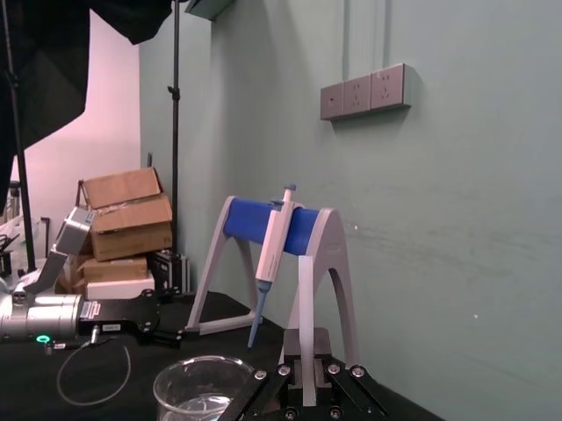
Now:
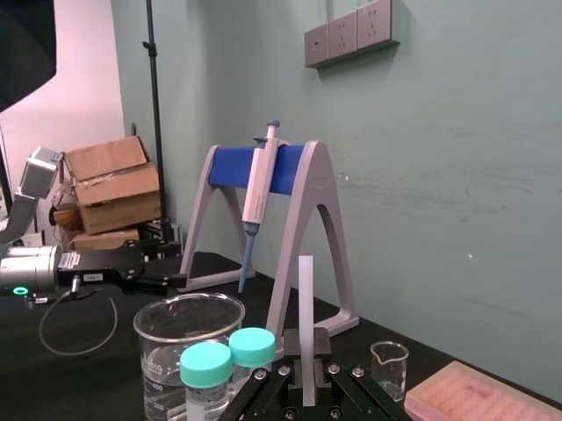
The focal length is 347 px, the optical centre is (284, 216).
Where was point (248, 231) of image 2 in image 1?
[261, 289]
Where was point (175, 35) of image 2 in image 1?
[197, 76]
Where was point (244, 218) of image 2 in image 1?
[258, 276]
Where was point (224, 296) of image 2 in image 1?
[239, 361]
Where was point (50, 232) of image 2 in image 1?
hidden
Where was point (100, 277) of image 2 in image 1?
[118, 327]
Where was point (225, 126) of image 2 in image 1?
[239, 166]
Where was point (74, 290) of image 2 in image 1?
[93, 341]
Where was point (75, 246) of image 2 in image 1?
[84, 273]
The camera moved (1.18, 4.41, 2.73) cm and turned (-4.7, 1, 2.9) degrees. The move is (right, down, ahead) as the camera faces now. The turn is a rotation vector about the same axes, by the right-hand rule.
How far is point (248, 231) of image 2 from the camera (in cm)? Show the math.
Match in image 1: (261, 289)
Lens distortion: small
Without the rotation = (261, 289) rotated by (4.7, -1, -2.9) degrees = (258, 261)
Shift in y = 261 - 231 = 30 px
Pixels from centre = 261 - 216 = 45 px
Depth = (focal length * move down - pixels from centre * move ahead) / shift = (347 * 4.41 - 45 * 2.73) / 30 = (1530.27 - 122.85) / 30 = 1407.42 / 30 = 46.9 cm
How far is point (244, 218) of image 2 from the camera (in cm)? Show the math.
Match in image 1: (258, 276)
Lens distortion: small
Without the rotation = (258, 276) rotated by (4.7, -1, -2.9) degrees = (255, 248)
Shift in y = 248 - 218 = 30 px
Pixels from centre = 248 - 216 = 32 px
Depth = (focal length * move down - pixels from centre * move ahead) / shift = (347 * 4.41 - 32 * 2.73) / 30 = (1530.27 - 87.36) / 30 = 1442.91 / 30 = 48.1 cm
